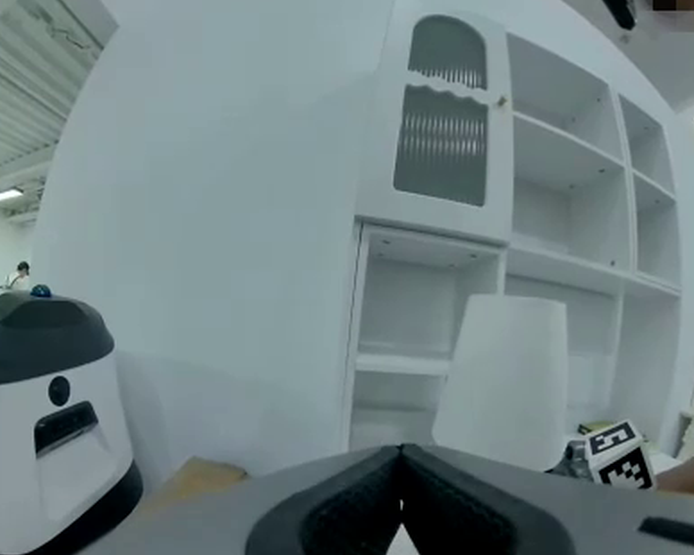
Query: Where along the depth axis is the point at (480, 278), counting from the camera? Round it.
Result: Roughly 54 cm.
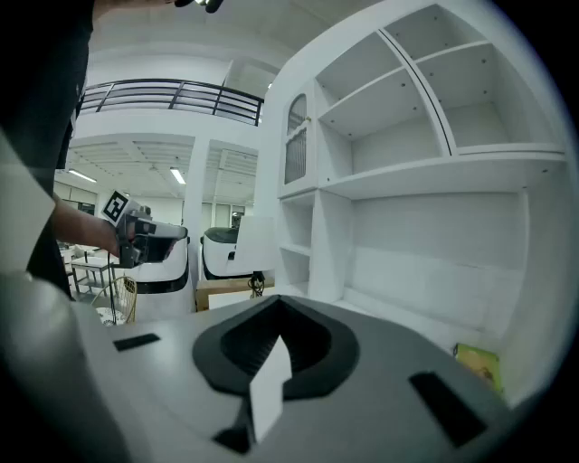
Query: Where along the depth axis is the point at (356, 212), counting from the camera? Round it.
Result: Roughly 61 cm.
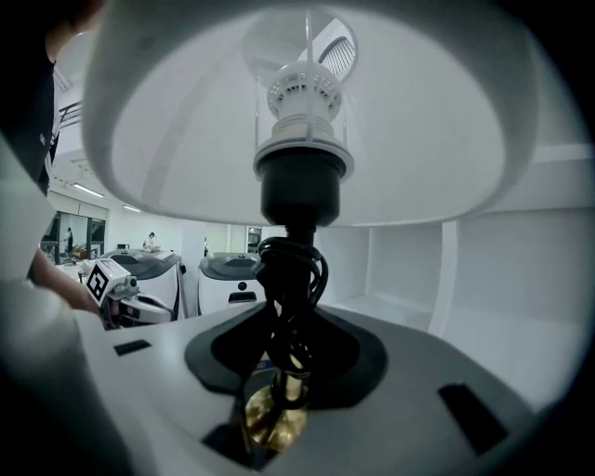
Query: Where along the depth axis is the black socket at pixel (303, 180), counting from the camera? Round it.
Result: Roughly 8 cm.
